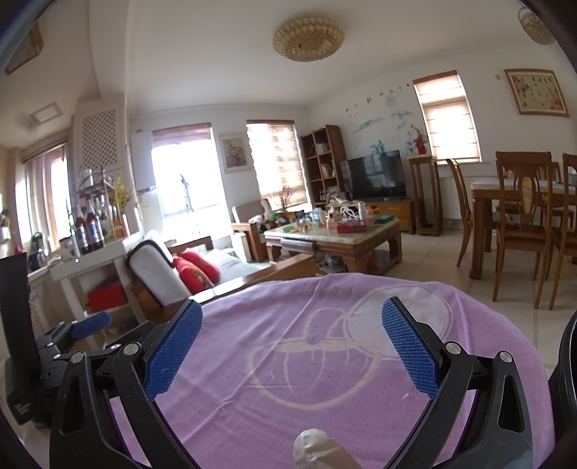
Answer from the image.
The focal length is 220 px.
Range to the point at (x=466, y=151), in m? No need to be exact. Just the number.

2.26

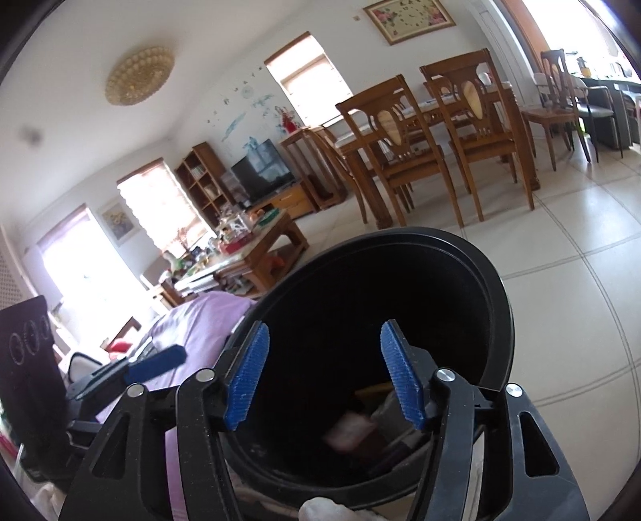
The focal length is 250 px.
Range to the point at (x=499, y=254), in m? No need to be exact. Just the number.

1.07

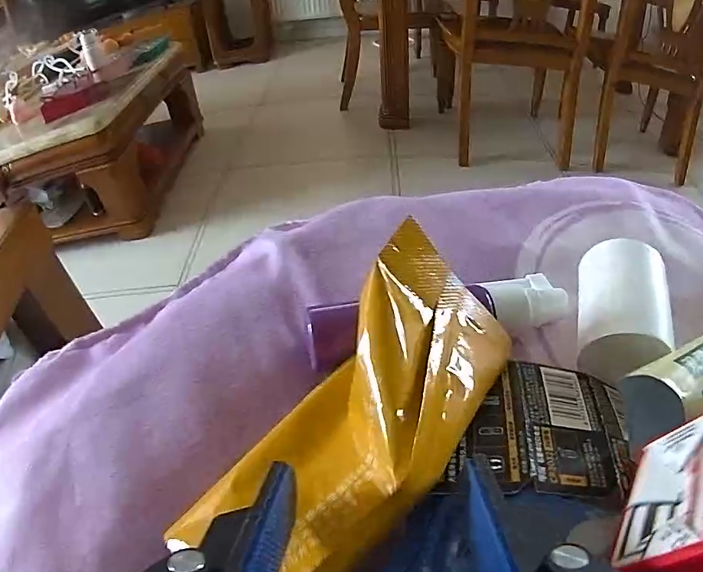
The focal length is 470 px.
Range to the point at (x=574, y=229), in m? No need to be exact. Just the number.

0.20

